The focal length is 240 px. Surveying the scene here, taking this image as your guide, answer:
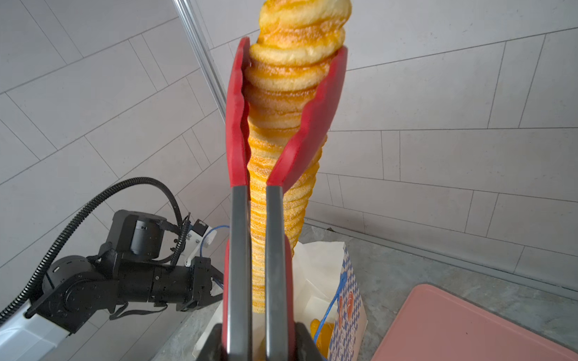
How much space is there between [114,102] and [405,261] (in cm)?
83.1

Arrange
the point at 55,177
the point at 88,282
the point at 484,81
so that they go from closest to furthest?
the point at 88,282, the point at 484,81, the point at 55,177

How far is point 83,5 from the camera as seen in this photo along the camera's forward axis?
481 mm

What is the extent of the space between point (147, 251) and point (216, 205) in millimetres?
502

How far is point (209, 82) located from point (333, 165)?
44.4cm

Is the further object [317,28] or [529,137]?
[529,137]

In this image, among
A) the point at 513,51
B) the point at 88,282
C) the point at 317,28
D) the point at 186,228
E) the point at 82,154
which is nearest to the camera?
the point at 317,28

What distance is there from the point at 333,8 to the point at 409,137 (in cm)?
48.0

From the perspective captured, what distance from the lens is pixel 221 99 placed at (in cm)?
74.7

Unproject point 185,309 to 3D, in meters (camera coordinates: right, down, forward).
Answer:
(-0.167, 0.195, 0.351)

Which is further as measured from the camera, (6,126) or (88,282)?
(6,126)

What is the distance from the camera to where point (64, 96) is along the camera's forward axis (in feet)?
1.529

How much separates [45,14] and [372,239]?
36.27 inches

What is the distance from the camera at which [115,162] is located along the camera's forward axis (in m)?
0.553

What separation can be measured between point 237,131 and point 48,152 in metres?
0.599

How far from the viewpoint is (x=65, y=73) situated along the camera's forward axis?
46.4cm

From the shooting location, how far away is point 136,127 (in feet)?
1.913

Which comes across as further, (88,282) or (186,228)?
(186,228)

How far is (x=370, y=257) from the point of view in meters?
0.693

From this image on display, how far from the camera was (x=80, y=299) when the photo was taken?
0.248 metres

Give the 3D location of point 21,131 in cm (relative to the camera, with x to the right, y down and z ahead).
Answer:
(-53.6, -9.3, 41.9)

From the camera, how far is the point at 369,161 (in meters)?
0.626

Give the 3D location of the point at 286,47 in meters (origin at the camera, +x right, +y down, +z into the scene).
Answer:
(-0.002, -0.060, 0.121)
